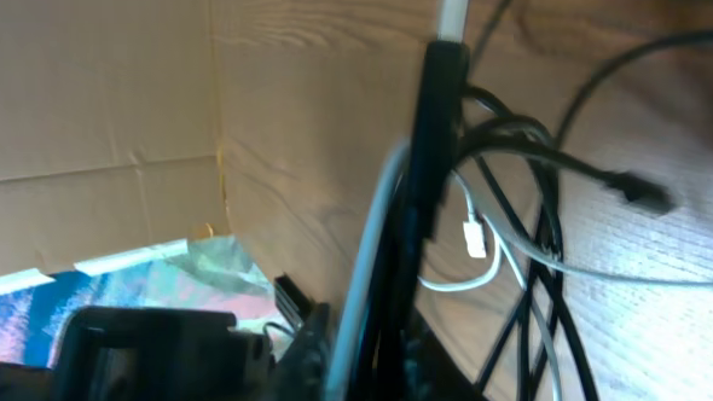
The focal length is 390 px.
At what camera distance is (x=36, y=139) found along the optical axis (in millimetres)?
733

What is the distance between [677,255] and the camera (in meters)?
0.197

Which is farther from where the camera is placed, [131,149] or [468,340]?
[131,149]

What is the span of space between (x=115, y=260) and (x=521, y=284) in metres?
0.895

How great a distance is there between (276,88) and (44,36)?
0.466m

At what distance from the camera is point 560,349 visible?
0.857 ft

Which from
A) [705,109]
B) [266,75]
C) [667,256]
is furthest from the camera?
[266,75]

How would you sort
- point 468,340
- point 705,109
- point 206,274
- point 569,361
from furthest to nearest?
point 206,274 > point 468,340 > point 569,361 > point 705,109

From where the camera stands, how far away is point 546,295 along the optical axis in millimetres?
262

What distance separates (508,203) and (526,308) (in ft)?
0.245

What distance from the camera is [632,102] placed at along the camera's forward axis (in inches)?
7.92

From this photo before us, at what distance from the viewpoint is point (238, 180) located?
845mm

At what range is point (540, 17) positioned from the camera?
23.3cm

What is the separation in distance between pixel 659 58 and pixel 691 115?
0.031m

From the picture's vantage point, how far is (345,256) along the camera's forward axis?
19.57 inches

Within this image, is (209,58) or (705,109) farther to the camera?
(209,58)

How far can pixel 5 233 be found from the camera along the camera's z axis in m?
0.753

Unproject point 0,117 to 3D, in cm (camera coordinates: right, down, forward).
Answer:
(-63.9, -14.9, 69.4)

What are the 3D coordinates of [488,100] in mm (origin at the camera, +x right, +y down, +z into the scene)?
(92, -70, 273)

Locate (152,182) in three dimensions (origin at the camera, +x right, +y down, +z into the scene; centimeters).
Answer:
(-45.5, -3.9, 87.1)

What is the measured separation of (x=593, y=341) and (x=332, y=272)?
13.45 inches

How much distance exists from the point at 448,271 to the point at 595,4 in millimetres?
218

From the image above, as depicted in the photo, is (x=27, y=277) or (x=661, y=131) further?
(x=27, y=277)
